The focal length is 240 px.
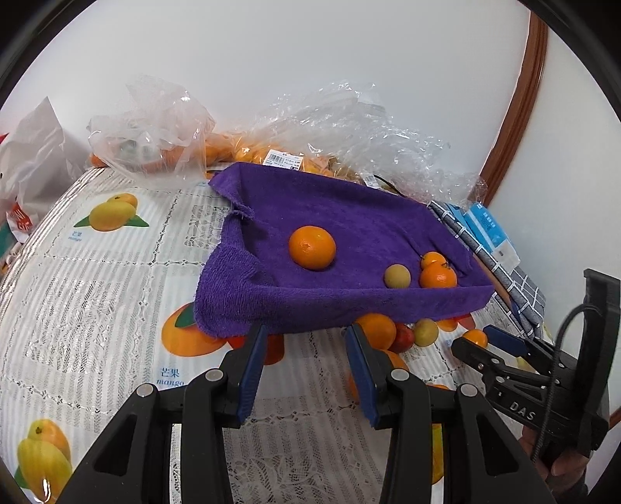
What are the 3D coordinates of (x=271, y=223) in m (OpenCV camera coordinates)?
(-0.036, -0.048, 0.245)

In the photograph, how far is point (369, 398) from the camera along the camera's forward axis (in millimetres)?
74

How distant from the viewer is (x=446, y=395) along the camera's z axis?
0.225 feet

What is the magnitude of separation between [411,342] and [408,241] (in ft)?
0.614

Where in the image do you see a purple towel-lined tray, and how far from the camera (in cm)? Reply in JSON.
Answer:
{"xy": [349, 302], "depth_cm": 15.8}

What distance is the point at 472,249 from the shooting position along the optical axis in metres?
0.328

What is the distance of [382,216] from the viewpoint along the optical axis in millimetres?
346

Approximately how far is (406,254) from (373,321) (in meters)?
0.165

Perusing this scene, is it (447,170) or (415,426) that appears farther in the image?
(447,170)

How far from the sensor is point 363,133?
41.2cm

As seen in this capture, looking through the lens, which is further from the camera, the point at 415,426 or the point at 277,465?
the point at 277,465

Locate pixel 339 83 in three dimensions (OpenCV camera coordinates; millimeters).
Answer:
(63, -362, 358)

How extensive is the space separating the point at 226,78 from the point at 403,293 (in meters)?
0.440

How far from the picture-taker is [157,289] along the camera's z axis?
5.94 inches

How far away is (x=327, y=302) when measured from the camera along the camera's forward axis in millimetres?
151

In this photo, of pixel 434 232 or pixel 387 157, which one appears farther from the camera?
pixel 387 157

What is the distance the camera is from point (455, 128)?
46.3cm

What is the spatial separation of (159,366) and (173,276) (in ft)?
0.241
